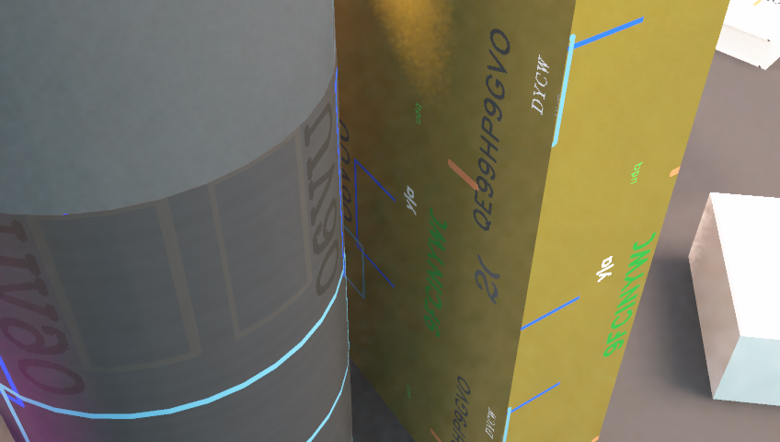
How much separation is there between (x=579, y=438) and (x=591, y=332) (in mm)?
50

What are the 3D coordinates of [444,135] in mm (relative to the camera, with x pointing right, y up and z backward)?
(11, 17, -180)

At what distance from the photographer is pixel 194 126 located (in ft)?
0.380

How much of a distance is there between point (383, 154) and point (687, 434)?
0.136 meters

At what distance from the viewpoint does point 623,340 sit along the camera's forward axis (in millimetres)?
217

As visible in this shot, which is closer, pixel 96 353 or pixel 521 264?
pixel 96 353

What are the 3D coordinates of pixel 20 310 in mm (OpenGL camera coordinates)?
(-56, -14, -133)

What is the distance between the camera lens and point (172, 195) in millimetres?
121

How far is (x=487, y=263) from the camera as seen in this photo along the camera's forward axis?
185 millimetres

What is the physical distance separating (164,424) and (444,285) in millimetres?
77

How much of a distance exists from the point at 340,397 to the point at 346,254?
0.222 feet

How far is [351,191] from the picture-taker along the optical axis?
0.233 meters

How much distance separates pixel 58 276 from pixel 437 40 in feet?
0.269

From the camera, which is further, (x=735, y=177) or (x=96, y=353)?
(x=735, y=177)

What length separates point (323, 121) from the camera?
14.1cm

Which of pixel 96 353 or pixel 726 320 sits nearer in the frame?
pixel 96 353

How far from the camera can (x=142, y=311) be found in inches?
5.24

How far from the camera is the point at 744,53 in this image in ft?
1.368

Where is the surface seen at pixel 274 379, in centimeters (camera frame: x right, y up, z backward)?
(-2.1, -2.9, -16.0)

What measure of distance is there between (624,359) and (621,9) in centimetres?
17.4

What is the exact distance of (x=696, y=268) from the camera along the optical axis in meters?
0.309

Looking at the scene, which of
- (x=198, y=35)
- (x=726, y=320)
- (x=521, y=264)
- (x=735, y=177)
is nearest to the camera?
(x=198, y=35)

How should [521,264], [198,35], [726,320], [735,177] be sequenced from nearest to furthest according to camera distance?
[198,35]
[521,264]
[726,320]
[735,177]
